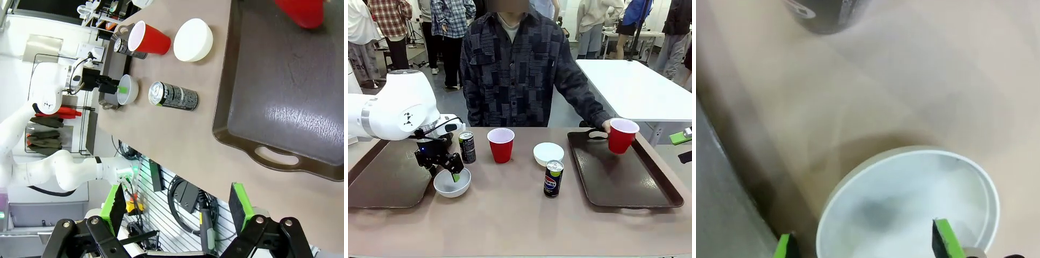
Is the spot at (883,104) farther from the camera than the spot at (745,59), or is it the other way around?
Answer: The spot at (883,104) is further.
Of the two, the spot at (741,208) and the spot at (984,163), which one is farther back?
Answer: The spot at (984,163) is more distant.
Camera-to-spot at (874,76) range?
Answer: That's 17 centimeters.
